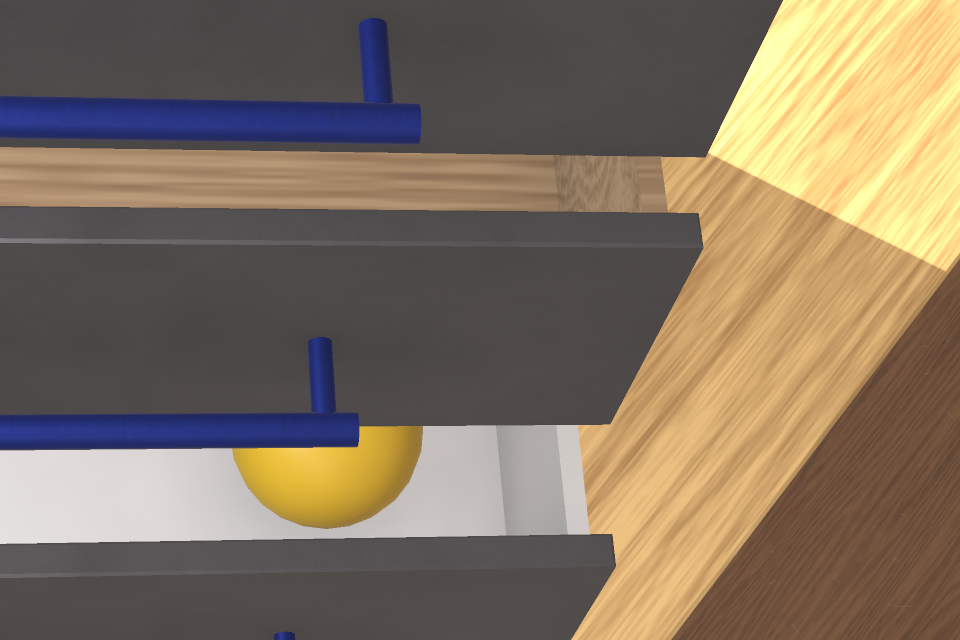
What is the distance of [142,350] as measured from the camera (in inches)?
28.71

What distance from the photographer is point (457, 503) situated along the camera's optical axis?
3.099 ft

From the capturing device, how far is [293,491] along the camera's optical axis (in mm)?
882

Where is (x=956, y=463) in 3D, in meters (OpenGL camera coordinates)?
(0.398, -0.120, -1.948)

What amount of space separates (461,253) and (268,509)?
27.1 centimetres

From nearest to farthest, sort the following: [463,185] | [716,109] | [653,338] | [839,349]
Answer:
1. [716,109]
2. [653,338]
3. [463,185]
4. [839,349]

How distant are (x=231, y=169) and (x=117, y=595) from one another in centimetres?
15.7

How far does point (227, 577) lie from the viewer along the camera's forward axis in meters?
0.782

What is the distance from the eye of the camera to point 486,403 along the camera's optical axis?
2.583 feet

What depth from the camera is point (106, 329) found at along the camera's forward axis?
2.343 feet

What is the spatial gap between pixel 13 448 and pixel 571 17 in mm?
218

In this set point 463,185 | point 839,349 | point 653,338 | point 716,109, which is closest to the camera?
point 716,109

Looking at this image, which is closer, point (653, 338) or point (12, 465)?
point (653, 338)

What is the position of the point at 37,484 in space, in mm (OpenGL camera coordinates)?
(-174, -65, -918)

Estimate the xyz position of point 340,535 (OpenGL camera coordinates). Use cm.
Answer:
(-5.6, -8.6, -93.0)

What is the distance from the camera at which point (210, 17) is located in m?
0.609

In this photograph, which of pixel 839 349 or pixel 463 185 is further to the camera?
pixel 839 349

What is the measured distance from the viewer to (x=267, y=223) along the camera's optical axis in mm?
676

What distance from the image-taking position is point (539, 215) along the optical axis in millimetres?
692

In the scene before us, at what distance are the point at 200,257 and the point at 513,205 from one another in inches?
7.58

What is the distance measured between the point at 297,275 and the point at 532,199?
17.3 centimetres

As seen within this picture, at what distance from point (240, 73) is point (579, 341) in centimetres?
16.8
